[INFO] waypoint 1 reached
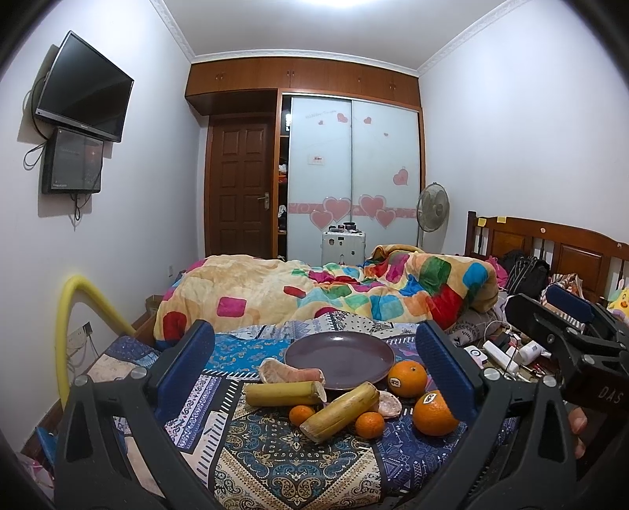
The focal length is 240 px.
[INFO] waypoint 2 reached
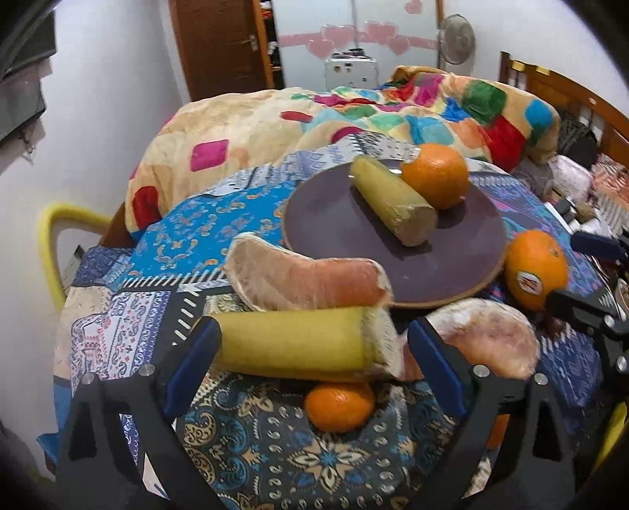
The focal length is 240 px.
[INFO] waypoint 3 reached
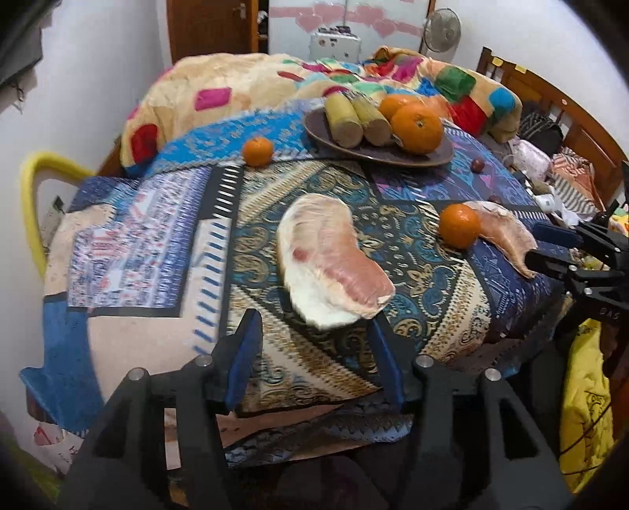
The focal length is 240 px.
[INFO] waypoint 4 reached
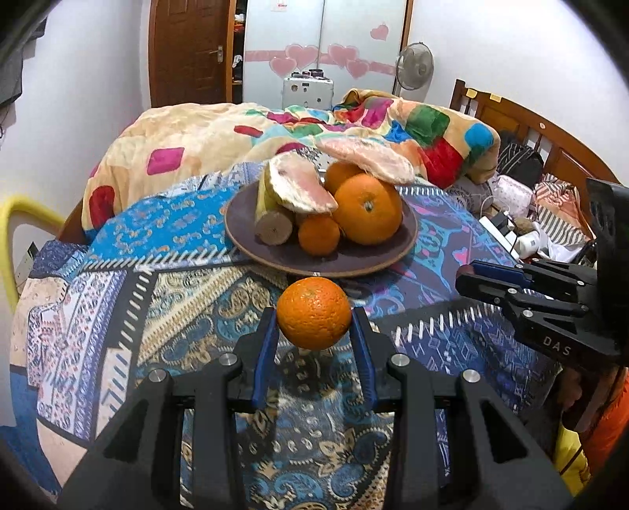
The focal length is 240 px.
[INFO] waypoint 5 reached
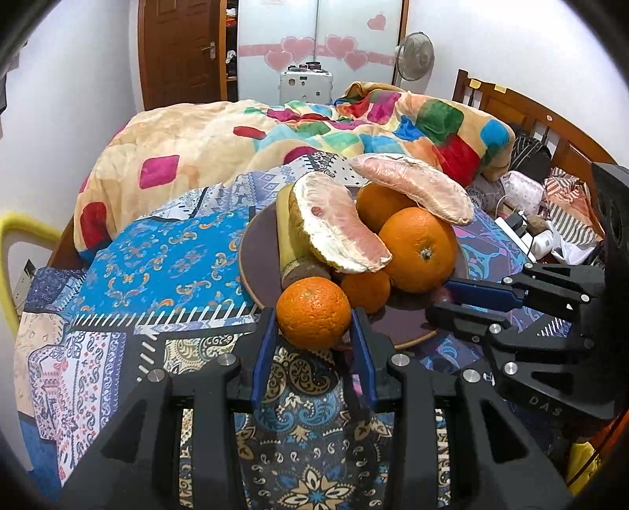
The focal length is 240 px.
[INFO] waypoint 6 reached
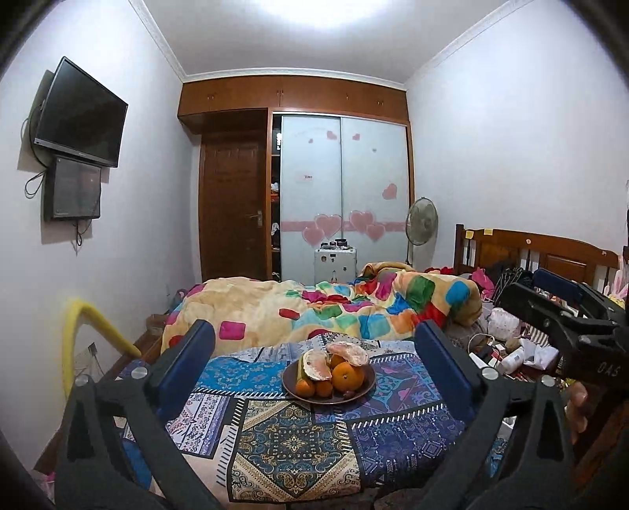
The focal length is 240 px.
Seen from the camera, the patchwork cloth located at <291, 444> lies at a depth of 0.285 m.
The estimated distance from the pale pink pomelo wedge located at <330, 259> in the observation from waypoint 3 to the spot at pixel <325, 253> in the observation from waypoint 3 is 0.005 m.
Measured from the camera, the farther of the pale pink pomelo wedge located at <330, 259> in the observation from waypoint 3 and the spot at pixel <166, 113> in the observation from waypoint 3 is the spot at pixel <166, 113> in the observation from waypoint 3.
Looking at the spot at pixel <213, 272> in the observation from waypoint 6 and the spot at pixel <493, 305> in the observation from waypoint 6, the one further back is the spot at pixel <213, 272> in the observation from waypoint 6.
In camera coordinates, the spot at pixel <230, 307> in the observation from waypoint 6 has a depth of 0.877 m.
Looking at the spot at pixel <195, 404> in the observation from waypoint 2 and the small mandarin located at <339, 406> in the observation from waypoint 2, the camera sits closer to the small mandarin located at <339, 406> in the observation from waypoint 2.
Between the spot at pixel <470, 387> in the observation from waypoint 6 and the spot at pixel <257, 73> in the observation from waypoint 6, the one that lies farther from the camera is the spot at pixel <257, 73> in the observation from waypoint 6.
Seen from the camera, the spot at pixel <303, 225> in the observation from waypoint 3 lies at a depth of 0.138 m.
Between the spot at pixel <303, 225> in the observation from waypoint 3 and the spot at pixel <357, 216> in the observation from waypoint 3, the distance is 0.068 m.
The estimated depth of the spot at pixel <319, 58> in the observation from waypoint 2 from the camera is 1.435 m.
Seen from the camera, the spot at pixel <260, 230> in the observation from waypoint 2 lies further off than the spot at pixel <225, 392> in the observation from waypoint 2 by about 0.098 m.
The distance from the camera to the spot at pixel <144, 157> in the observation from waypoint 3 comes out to 0.471 m.
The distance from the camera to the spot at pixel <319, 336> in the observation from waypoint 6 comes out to 0.711 m.
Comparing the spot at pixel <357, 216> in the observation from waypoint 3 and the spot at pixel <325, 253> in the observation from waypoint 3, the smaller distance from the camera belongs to the spot at pixel <325, 253> in the observation from waypoint 3.
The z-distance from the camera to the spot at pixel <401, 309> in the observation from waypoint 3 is 0.137 m.
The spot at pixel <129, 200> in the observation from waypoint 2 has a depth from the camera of 0.480 m.
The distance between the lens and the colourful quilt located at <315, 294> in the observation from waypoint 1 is 0.769 m.
